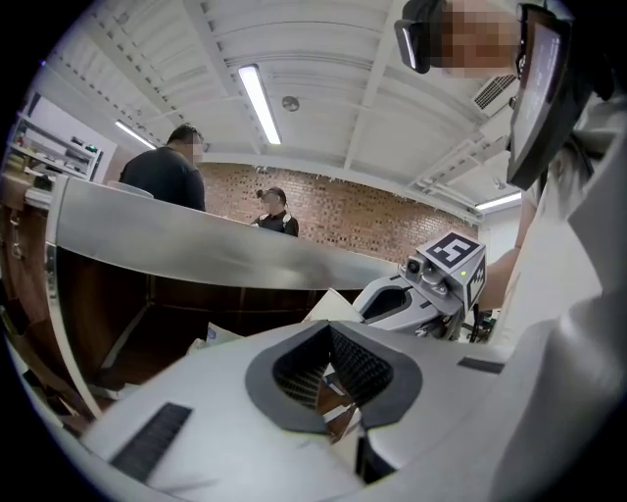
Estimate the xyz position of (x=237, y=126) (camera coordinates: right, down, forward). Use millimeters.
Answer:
(-1324, -1992, 1836)

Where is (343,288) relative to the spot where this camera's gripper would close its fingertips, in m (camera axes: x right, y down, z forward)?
(0.044, 0.031, 0.189)

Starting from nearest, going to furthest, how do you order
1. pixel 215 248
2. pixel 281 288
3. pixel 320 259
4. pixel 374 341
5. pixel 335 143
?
1. pixel 374 341
2. pixel 215 248
3. pixel 281 288
4. pixel 320 259
5. pixel 335 143

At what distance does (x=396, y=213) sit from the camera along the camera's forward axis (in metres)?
2.43

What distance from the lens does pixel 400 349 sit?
0.206 ft

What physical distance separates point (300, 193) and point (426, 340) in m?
2.54

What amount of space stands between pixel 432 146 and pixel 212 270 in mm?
2536

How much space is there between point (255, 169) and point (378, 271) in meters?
2.79

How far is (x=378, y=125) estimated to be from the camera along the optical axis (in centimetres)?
147.9

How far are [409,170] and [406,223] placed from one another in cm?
93.6

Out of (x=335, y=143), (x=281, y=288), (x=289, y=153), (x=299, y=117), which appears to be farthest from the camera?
(x=289, y=153)

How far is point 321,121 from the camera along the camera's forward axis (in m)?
1.63

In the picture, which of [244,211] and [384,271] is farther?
[244,211]

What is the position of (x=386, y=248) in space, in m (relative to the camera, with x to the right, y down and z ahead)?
(1.160, 0.004, 2.388)

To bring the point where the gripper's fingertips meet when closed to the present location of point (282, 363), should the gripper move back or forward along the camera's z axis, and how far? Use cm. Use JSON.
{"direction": "back", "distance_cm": 5.1}

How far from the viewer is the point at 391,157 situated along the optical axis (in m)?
1.99

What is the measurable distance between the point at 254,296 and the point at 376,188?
2.62 m

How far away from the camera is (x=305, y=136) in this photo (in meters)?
2.01

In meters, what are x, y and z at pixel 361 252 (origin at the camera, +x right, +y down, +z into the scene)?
(0.717, 0.068, 2.374)

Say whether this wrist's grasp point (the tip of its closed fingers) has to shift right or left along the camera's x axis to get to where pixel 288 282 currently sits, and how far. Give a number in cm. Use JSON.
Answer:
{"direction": "left", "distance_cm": 5.4}

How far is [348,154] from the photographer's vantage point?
81.11 inches

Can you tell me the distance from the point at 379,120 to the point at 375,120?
4.8 centimetres

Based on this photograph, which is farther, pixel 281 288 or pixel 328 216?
pixel 328 216

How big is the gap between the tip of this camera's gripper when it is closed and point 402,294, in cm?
11.9

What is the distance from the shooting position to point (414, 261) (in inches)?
6.53

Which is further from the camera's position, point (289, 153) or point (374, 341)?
point (289, 153)

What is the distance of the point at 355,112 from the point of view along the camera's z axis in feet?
4.52
